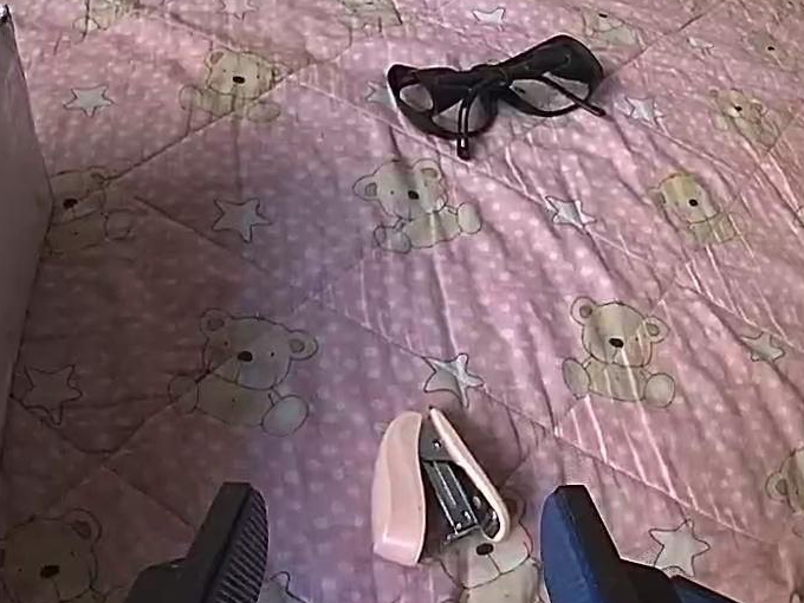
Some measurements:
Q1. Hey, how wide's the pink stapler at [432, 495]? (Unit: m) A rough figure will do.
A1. 0.04

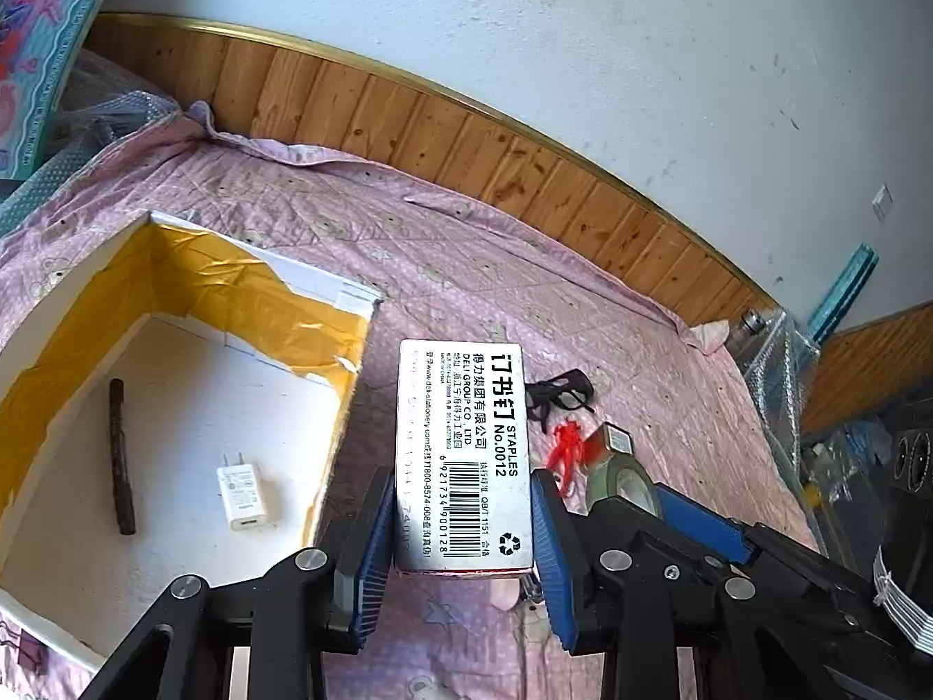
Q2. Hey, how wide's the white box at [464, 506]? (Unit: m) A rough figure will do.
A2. 0.04

